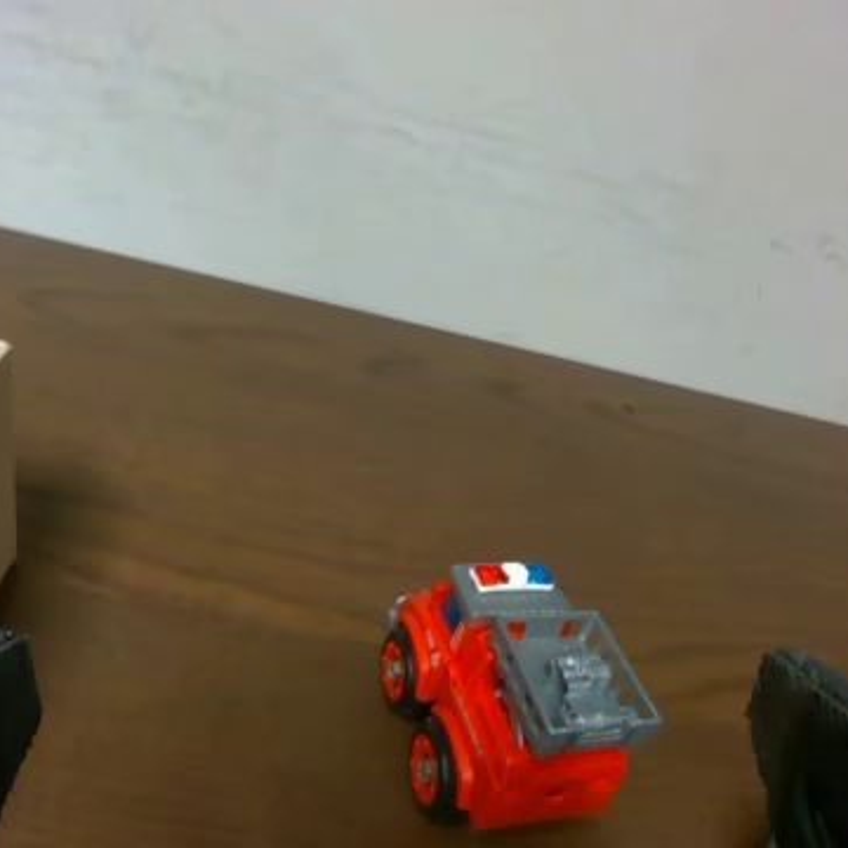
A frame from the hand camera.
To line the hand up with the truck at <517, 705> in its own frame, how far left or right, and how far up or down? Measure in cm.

3.9cm right; 10.2cm down

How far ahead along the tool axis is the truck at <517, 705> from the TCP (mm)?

101mm

